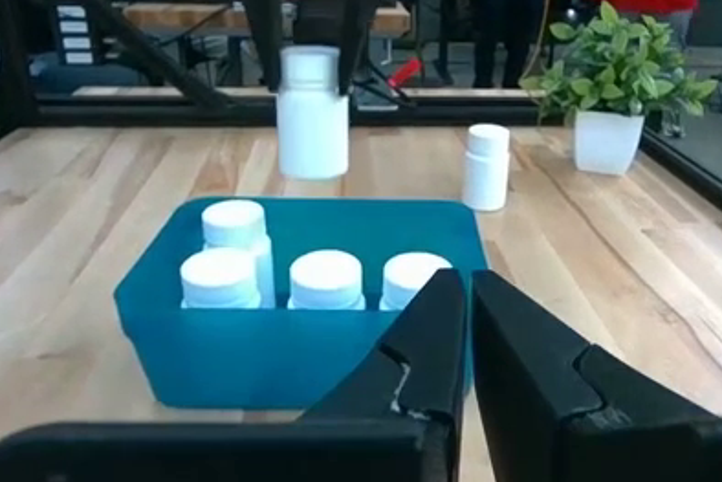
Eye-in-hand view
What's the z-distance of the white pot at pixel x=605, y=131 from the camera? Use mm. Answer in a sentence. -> From the viewpoint of this photo, the white pot at pixel x=605, y=131 is 601 mm away.
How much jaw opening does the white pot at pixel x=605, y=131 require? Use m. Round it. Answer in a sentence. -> The real width of the white pot at pixel x=605, y=131 is roughly 0.06 m.
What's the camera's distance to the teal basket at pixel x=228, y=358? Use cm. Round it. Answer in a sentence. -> The distance from the camera to the teal basket at pixel x=228, y=358 is 28 cm.
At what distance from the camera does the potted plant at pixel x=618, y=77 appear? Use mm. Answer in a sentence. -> The estimated depth of the potted plant at pixel x=618, y=77 from the camera is 577 mm.
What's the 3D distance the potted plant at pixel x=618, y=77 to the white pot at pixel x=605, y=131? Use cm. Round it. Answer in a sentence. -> The real-world distance between the potted plant at pixel x=618, y=77 and the white pot at pixel x=605, y=131 is approximately 5 cm.
